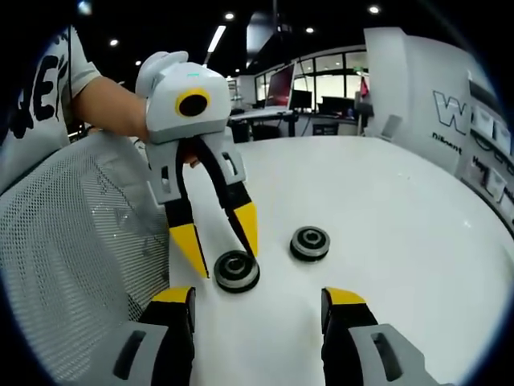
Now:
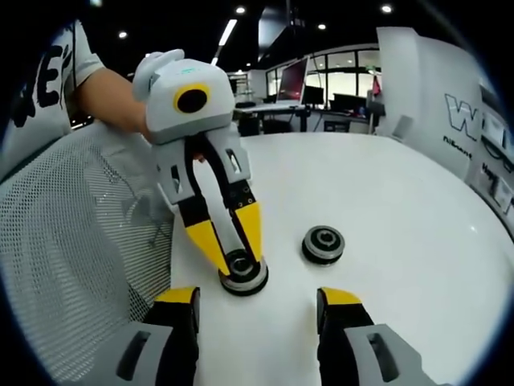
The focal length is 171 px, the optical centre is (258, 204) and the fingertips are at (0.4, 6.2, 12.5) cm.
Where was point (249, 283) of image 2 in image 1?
[242, 280]
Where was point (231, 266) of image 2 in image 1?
[226, 266]
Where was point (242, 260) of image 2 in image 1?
[235, 260]
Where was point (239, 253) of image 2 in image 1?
[233, 254]
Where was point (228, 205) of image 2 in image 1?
[225, 205]
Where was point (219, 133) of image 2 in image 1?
[215, 137]
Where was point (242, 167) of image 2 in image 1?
[238, 170]
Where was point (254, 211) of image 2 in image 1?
[251, 211]
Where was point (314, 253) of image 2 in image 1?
[301, 251]
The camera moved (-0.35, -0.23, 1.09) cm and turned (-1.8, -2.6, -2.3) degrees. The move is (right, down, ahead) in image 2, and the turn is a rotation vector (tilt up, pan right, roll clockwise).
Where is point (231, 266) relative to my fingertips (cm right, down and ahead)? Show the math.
Same point in image 1: (226, 266)
Lens distortion: small
Without the rotation = (226, 266) rotated by (1.8, 2.6, 2.3) degrees = (232, 258)
Shift in y = 258 - 266 = -8 px, too small to triangulate
Estimated depth ≈ 13.6 cm
Right of the camera ≈ -2.3 cm
Down from the camera ≈ 5.2 cm
From the fingertips = (right, down, depth) - fingertips = (-2.3, 5.2, 13.6) - (0.4, 6.2, 12.5) = (-2.7, -1.0, 1.1) cm
Is that point where the fingertips would close? maybe
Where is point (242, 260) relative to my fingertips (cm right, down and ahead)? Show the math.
Same point in image 1: (235, 260)
Lens distortion: small
Without the rotation = (235, 260) rotated by (1.8, 2.6, 2.3) degrees = (241, 253)
Shift in y = 253 - 260 = -7 px, too small to triangulate
Estimated depth ≈ 14.2 cm
Right of the camera ≈ -1.4 cm
Down from the camera ≈ 4.8 cm
From the fingertips = (right, down, depth) - fingertips = (-1.4, 4.8, 14.2) - (0.4, 6.2, 12.5) = (-1.8, -1.4, 1.7) cm
Is that point where the fingertips would close? no
